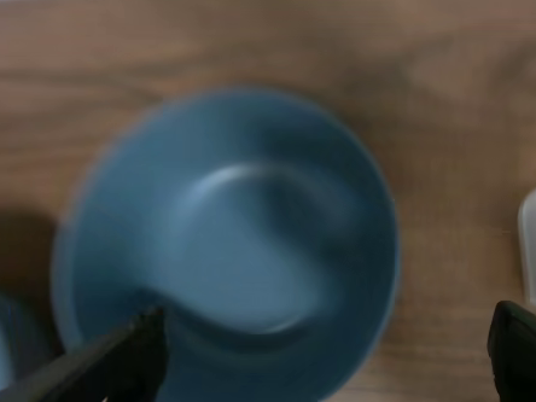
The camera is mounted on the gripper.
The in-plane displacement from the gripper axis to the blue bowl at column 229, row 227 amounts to 58 millimetres to the left and 67 millimetres down.
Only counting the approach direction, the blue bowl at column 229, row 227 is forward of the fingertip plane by 149 millimetres.
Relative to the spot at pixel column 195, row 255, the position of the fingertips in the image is lower.
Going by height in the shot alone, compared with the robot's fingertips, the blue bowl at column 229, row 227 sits higher.
